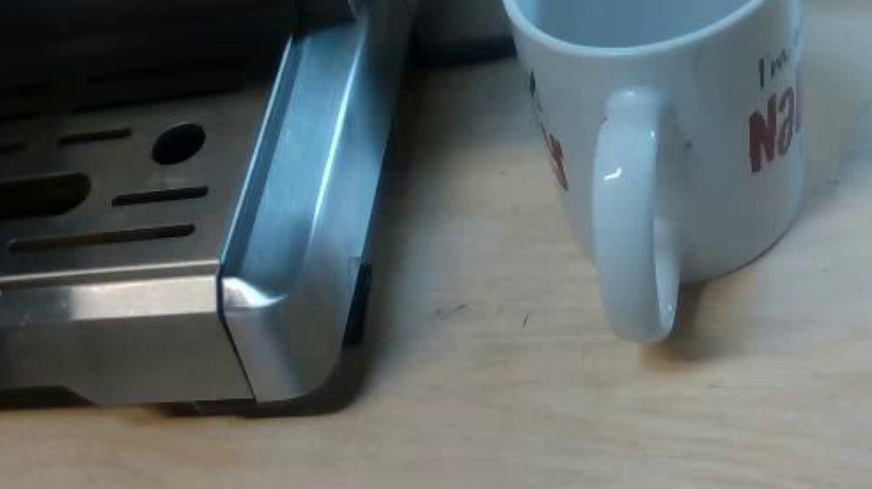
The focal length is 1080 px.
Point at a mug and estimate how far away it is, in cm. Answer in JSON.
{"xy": [663, 64], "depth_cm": 27.6}
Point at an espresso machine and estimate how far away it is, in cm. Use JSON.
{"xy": [163, 128], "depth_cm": 36.7}
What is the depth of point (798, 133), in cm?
32.9
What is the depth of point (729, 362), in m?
0.332
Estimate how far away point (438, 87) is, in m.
0.434
